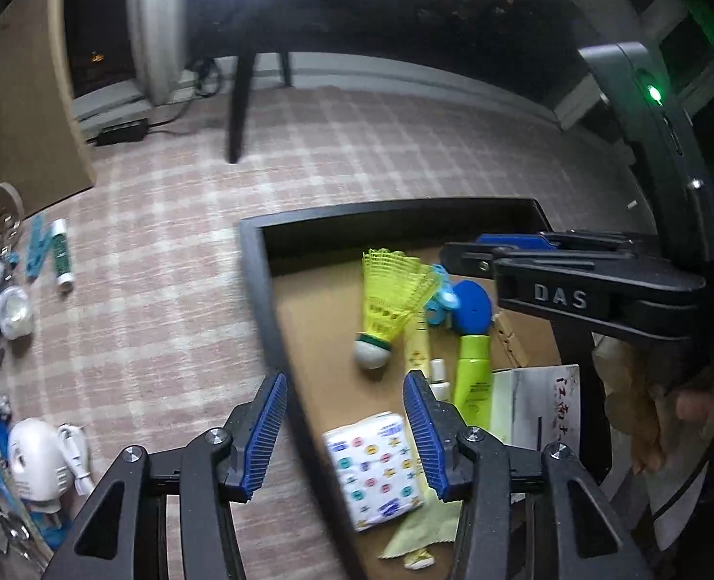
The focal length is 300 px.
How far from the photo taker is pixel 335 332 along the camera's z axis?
21.8 centimetres

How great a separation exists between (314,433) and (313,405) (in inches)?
0.80

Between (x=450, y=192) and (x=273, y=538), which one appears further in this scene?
(x=450, y=192)

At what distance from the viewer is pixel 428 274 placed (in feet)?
0.726

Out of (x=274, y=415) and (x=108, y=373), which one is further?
(x=108, y=373)

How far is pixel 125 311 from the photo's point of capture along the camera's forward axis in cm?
17.3

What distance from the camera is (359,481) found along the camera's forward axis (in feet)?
0.521

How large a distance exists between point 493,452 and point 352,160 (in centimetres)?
27.8

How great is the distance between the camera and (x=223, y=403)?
0.180 meters

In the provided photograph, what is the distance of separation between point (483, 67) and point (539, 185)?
0.272m

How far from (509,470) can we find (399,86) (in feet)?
1.498

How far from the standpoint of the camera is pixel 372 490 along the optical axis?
0.523ft

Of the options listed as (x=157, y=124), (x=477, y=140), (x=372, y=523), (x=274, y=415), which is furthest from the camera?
(x=477, y=140)

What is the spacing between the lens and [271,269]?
0.712ft

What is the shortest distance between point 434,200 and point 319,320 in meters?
0.140

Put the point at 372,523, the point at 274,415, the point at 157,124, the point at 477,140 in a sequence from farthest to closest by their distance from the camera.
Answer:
the point at 477,140 > the point at 157,124 > the point at 372,523 > the point at 274,415

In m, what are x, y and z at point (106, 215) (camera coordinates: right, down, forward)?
(-0.217, -0.067, 0.186)

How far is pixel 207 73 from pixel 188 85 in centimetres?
3.4

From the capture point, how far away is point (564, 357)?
0.926ft

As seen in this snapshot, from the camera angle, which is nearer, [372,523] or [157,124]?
[372,523]

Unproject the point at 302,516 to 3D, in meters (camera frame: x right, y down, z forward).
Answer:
(-0.039, 0.165, 0.169)

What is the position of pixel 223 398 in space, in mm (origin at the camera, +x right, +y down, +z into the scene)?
(-91, 74, 181)

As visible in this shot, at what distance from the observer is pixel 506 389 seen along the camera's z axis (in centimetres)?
20.3
